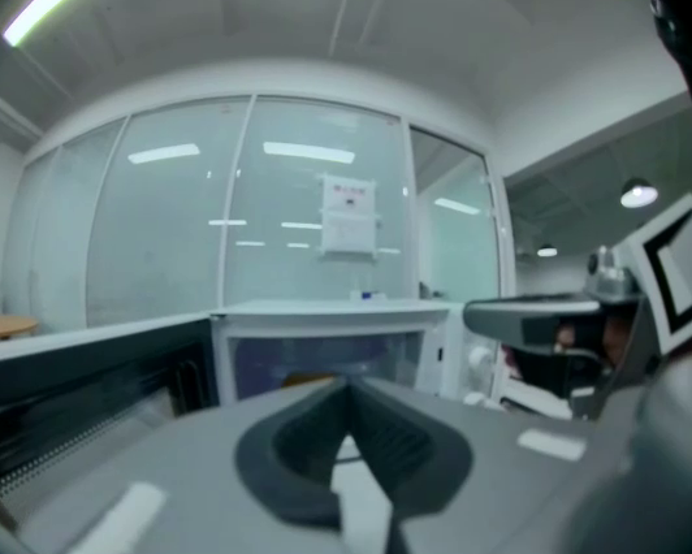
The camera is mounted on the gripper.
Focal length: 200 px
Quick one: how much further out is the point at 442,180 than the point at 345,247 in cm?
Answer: 40.5 cm.
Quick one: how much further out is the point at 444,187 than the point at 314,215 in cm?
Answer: 42.9 cm.
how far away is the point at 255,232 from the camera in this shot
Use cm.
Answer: 94.7 cm.
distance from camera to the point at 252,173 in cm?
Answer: 96.0 cm.
